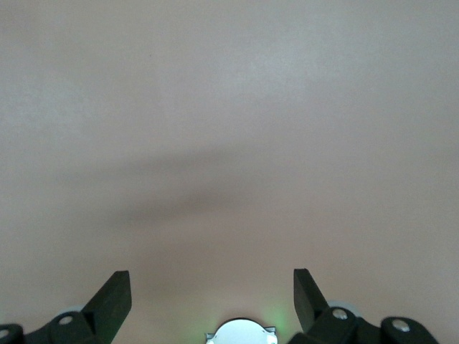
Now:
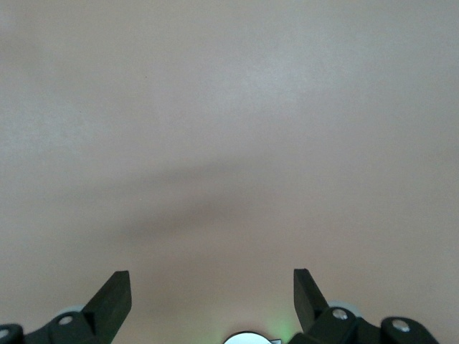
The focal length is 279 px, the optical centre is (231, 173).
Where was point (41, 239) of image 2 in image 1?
[38, 218]
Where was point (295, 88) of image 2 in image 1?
[304, 75]
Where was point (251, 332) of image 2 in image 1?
[246, 318]
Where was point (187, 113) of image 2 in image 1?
[192, 96]
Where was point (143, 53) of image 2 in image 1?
[148, 30]
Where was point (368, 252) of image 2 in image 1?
[367, 245]
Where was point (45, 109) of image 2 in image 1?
[44, 84]
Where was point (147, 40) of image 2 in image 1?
[153, 16]
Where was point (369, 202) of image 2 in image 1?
[372, 195]
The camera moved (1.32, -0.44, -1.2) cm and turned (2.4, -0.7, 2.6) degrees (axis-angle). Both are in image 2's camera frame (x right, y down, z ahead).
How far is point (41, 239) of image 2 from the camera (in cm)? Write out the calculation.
Same point in image 1: (38, 218)
Lens distortion: small
Corrected for the turn = (38, 218) rotated by (-2.4, 0.7, -2.6) degrees = (44, 238)
Parallax in x = 44 - 41 = 3 px, too small to triangulate
Depth by eye ≈ 67.7 cm
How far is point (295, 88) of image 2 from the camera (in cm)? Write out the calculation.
Same point in image 1: (304, 75)
Lens distortion: small
Corrected for the turn = (304, 75) rotated by (-2.4, 0.7, -2.6) degrees = (302, 84)
Parallax in x = 302 - 295 = 7 px, too small to triangulate
Depth by eye ≈ 60.3 cm
